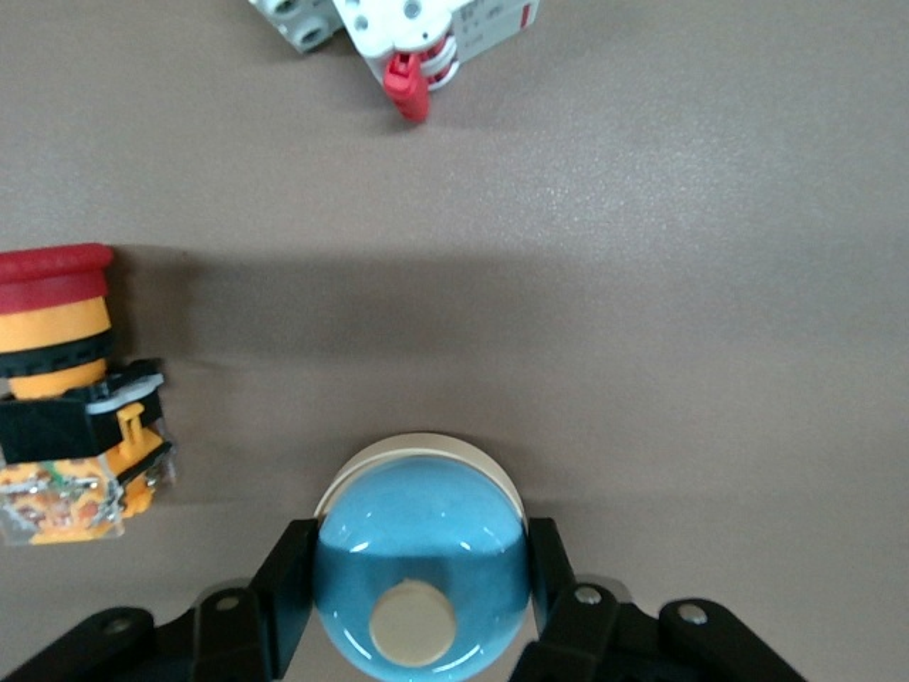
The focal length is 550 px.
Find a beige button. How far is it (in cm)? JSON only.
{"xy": [414, 625], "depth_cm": 12.2}
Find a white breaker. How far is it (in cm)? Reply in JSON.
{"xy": [398, 29], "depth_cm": 11.2}
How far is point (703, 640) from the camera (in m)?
0.10
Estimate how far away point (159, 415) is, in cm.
16.4
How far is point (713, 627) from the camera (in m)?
0.10
